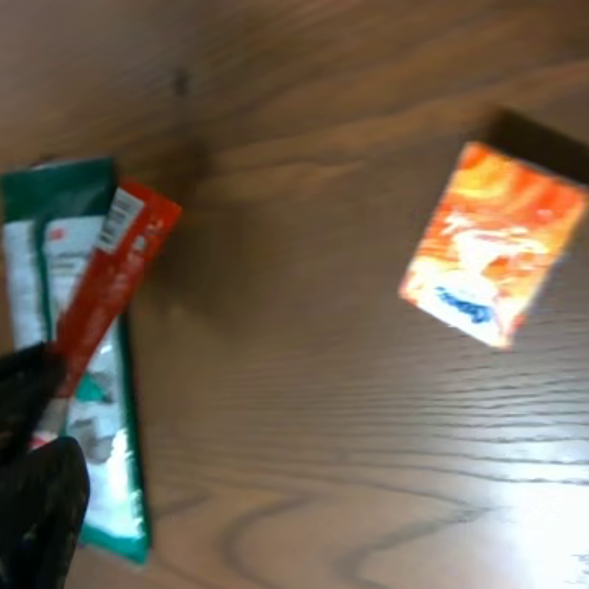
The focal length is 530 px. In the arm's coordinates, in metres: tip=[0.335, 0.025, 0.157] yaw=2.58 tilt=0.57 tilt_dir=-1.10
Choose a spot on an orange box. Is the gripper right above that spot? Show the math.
Orange box: at (511, 210)
Spot straight below the gripper: (519, 333)
Gap right in the picture ≈ -0.004 m
Gap up in the picture ≈ 0.051 m
Picture right, in the arm's axes = (cos(yaw), sin(yaw)) = (cos(2.58), sin(2.58)) = (-0.846, 0.533)
Picture up, in the arm's axes = (-sin(yaw), cos(yaw)) = (-0.533, -0.846)
Move = gap right × picture right + gap up × picture up = -0.004 × (-0.846, 0.533) + 0.051 × (-0.533, -0.846) = (-0.024, -0.045) m
Goal = tip + move = (0.335, 0.025) + (-0.024, -0.045) = (0.311, -0.020) m
Distance to move = √((-0.024)² + (-0.045)²) = 0.051 m
Lined up (within 0.02 m)? 0.051 ≥ 0.02, so no
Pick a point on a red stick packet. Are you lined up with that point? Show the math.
Red stick packet: at (144, 213)
Spot straight below the gripper: (519, 333)
Gap right in the picture ≈ -0.185 m
Gap up in the picture ≈ 0.049 m
Picture right, in the arm's axes = (cos(yaw), sin(yaw)) = (cos(2.58), sin(2.58)) = (-0.846, 0.533)
Picture up, in the arm's axes = (-sin(yaw), cos(yaw)) = (-0.533, -0.846)
Move = gap right × picture right + gap up × picture up = -0.185 × (-0.846, 0.533) + 0.049 × (-0.533, -0.846) = (0.130, -0.140) m
Goal = tip + move = (0.335, 0.025) + (0.130, -0.140) = (0.465, -0.115) m
Distance to move = √(0.130² + (-0.140)²) = 0.191 m
Lined up (within 0.02 m)? 0.191 ≥ 0.02, so no
